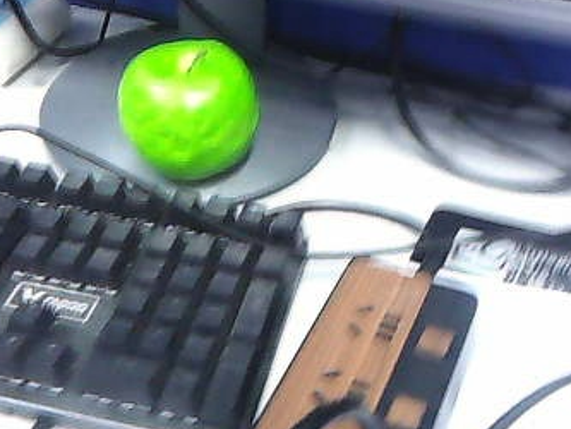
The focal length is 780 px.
3D distance between the spot at pixel (129, 261) and the spot at pixel (504, 196)	24 centimeters.
the spot at pixel (232, 67) depth from viewpoint	44 centimeters.
3D distance between the spot at pixel (499, 225) and the spot at pixel (340, 54)	21 centimeters.
the spot at pixel (162, 402) z distance from camera	34 centimeters.
3D distance between the spot at pixel (232, 67) and the spot at pixel (162, 402)	19 centimeters.
the spot at pixel (369, 210) depth value	47 centimeters.
